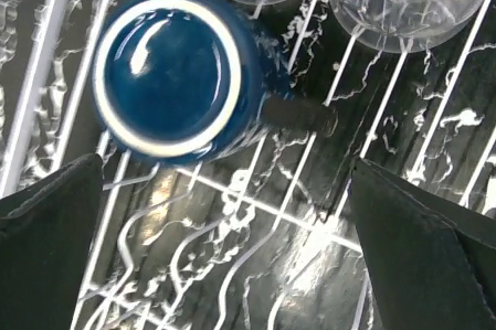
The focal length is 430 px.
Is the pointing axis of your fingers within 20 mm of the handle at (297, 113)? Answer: Nope.
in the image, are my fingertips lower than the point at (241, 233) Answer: Nope.
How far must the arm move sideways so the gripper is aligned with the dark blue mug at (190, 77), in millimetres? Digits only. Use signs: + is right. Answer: -14
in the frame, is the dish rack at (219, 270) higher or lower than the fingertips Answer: Lower.
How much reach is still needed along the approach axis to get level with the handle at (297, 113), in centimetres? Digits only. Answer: 5.0
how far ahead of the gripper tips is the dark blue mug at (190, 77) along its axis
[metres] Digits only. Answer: 0.054
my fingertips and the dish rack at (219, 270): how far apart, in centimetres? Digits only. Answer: 18.4
